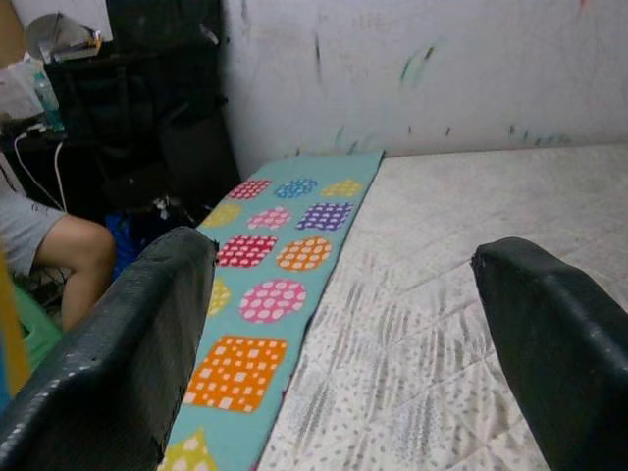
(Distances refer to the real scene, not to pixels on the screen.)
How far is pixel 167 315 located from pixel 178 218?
4.191 feet

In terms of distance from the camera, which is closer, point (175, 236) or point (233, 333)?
point (175, 236)

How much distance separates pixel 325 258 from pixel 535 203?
50.1 cm

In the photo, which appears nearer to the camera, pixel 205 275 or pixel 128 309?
pixel 128 309

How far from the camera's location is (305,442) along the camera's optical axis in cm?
50.8

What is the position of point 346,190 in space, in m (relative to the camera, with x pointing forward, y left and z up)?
(1.144, -0.098, 0.113)

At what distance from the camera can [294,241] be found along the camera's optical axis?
95.1cm

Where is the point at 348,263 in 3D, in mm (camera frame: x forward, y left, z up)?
(840, -76, -69)

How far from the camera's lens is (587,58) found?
1.085m

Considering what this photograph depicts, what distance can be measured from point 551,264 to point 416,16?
4.202 ft

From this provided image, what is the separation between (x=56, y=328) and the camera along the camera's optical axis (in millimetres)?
1135

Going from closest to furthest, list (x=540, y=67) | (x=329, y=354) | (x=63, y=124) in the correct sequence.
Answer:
(x=329, y=354)
(x=540, y=67)
(x=63, y=124)

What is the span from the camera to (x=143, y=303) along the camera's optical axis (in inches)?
2.57

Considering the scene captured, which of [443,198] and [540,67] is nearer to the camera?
[443,198]

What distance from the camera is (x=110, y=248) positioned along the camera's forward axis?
1.070m

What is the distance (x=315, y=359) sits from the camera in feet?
2.052

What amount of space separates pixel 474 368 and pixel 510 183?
0.630m

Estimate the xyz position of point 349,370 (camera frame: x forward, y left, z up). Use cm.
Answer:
(59.3, -5.5, -20.7)

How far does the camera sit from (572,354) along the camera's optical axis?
0.218 feet

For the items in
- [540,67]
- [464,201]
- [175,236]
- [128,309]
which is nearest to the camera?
[128,309]

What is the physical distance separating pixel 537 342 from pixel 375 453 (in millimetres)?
470

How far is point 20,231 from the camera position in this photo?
3.238 ft

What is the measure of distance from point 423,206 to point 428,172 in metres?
0.221
